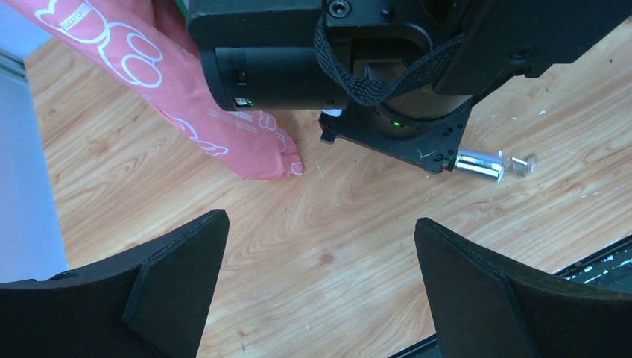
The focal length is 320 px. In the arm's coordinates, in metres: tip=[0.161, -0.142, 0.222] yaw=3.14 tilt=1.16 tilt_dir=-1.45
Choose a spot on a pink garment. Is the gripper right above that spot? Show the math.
Pink garment: pixel (126, 33)
Where the gripper would land: (375, 250)
Offset right in the picture: about -0.124 m
Offset up in the picture: about 0.118 m
Picture right, in the arm's axes = (cos(yaw), sin(yaw)) = (cos(3.14), sin(3.14)) = (-1.000, 0.002)
Picture up, in the arm's axes = (-sin(yaw), cos(yaw)) = (-0.002, -1.000)
Move = offset right * picture right + offset up * picture up = -0.124 * (-1.000, 0.002) + 0.118 * (-0.002, -1.000) = (0.124, -0.118) m
Target = tip + move = (0.161, -0.142) + (0.124, -0.118) = (0.285, -0.260) m
Length of the move = sqrt(0.124^2 + (-0.118)^2) = 0.171 m
Lined up (within 0.02 m)? 0.171 >= 0.02, so no
